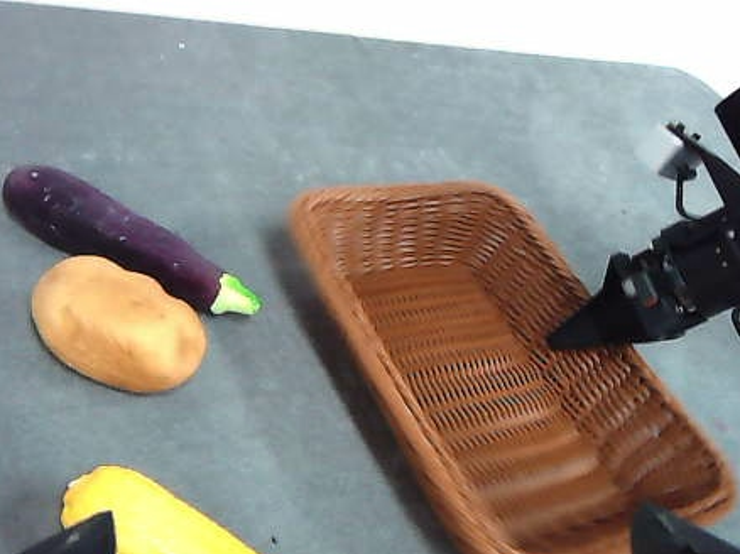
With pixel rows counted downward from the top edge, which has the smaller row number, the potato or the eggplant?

the eggplant

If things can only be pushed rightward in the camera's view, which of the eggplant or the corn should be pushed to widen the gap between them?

the corn

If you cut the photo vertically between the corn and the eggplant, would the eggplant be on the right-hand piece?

no

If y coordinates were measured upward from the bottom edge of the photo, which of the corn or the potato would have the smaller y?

the corn

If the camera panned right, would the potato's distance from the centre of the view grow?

yes

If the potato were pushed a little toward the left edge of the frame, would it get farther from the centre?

yes

